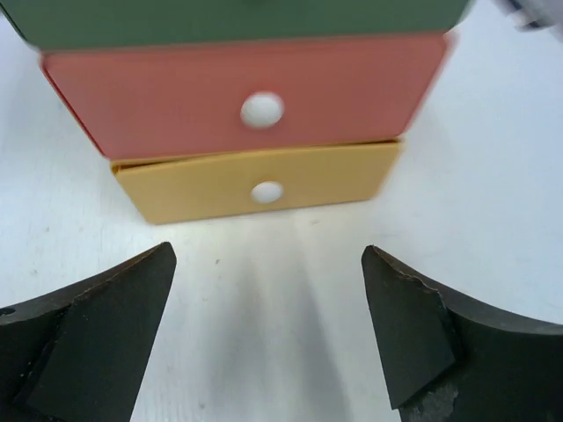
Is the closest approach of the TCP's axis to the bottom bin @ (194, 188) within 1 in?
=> Nope
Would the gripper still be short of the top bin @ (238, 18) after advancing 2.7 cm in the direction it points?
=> Yep
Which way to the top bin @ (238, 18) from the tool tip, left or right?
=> Left
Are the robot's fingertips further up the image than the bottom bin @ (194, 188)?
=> Nope
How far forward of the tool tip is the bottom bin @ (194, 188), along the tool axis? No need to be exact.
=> 3 in
